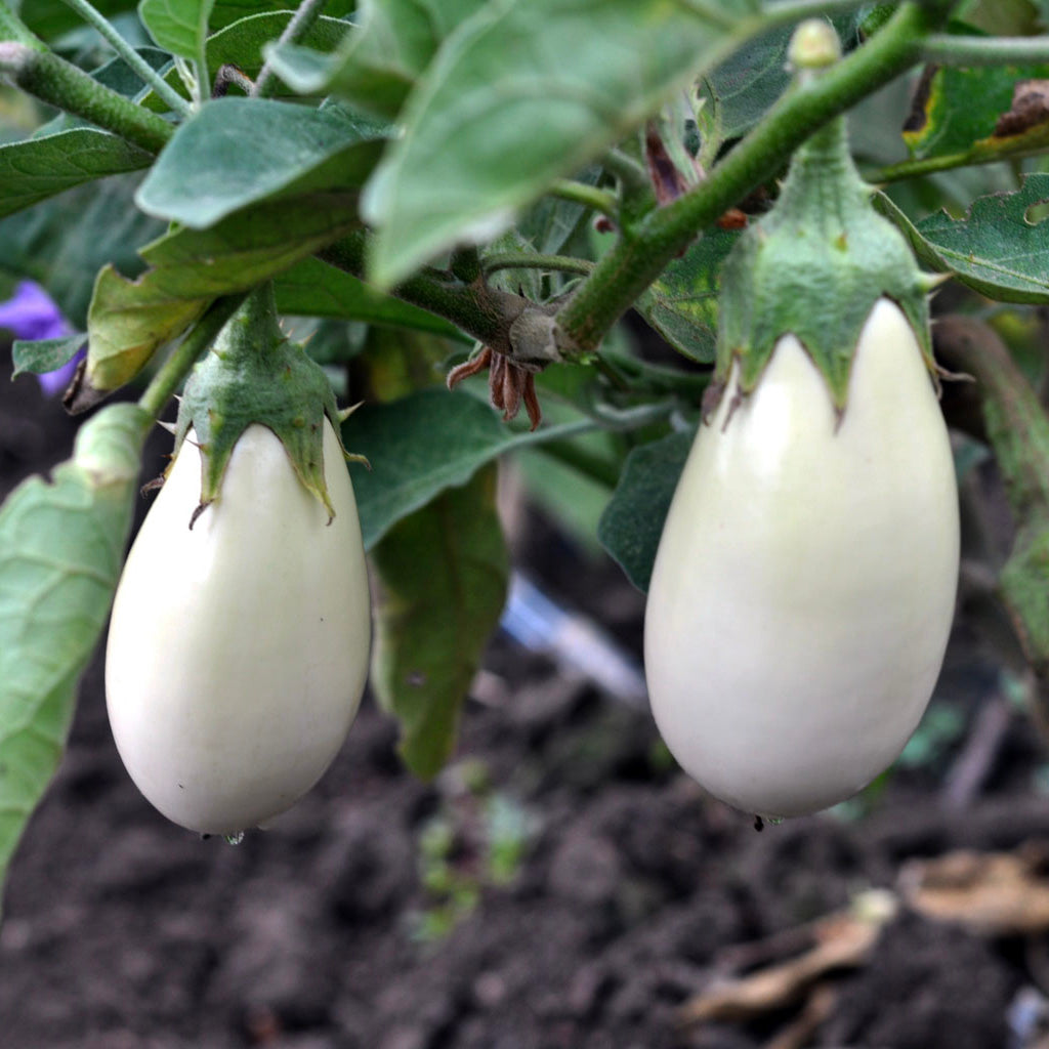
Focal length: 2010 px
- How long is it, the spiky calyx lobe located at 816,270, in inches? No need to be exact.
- Approximately 2 in
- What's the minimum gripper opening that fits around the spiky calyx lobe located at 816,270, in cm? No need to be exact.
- Approximately 4 cm
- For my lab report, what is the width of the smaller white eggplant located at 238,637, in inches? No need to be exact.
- Approximately 2 in
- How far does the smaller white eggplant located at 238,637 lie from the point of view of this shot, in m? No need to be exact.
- Approximately 0.42 m
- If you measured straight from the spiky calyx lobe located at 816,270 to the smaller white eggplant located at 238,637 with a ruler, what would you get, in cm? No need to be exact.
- Approximately 14 cm
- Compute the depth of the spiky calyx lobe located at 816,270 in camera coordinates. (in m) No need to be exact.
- Approximately 0.39 m
